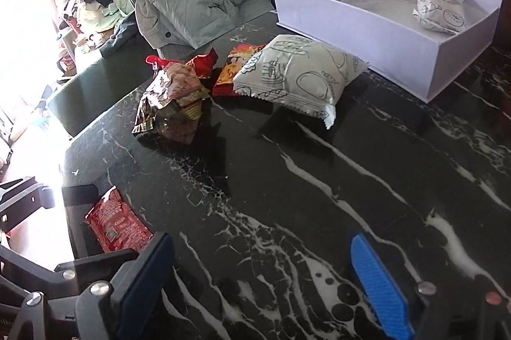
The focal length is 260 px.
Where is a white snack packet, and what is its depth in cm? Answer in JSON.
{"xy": [303, 74], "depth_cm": 16.5}
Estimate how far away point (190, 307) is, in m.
0.134
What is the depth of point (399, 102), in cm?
19.5
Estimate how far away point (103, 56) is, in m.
0.785
